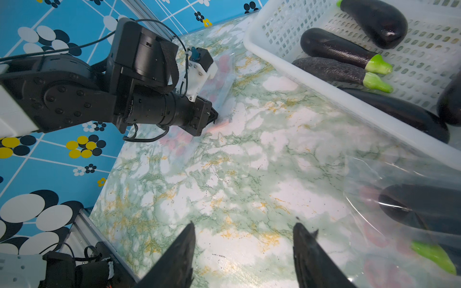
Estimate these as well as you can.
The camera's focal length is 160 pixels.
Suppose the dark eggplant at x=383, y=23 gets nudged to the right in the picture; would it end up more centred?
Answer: no
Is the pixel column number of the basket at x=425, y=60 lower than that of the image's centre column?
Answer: no
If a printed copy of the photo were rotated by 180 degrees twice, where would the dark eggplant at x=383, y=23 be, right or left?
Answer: right
